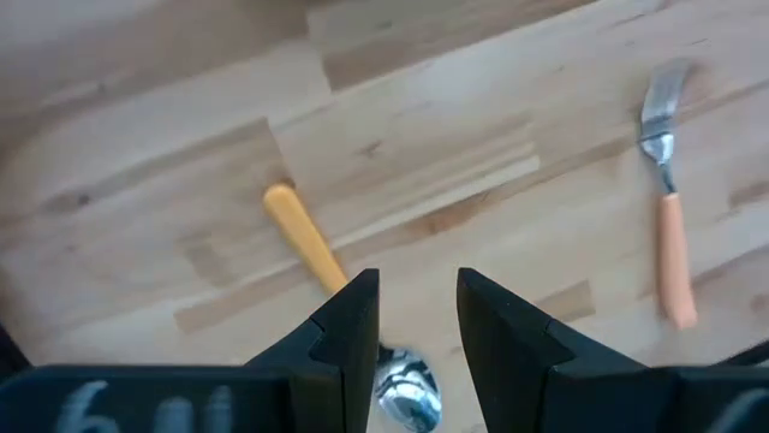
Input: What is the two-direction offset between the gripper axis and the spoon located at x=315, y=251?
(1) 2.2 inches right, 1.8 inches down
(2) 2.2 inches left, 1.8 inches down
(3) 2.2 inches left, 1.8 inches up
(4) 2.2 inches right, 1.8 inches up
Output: 2
